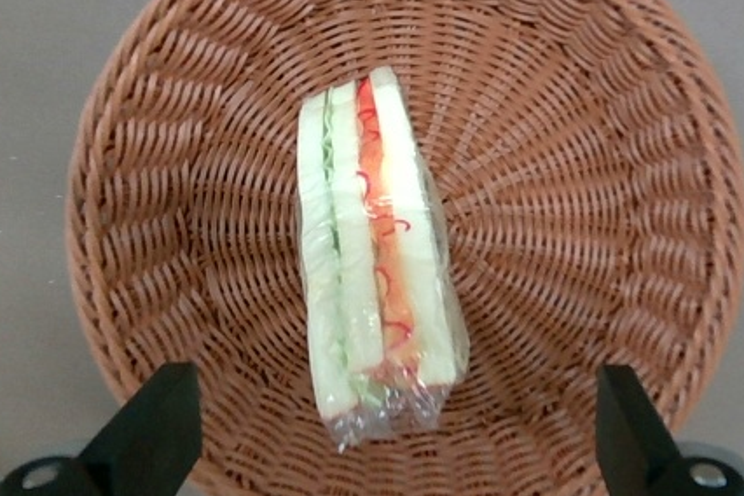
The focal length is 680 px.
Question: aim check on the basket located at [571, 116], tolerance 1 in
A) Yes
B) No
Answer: B) No

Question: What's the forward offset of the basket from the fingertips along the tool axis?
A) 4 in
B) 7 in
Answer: B) 7 in

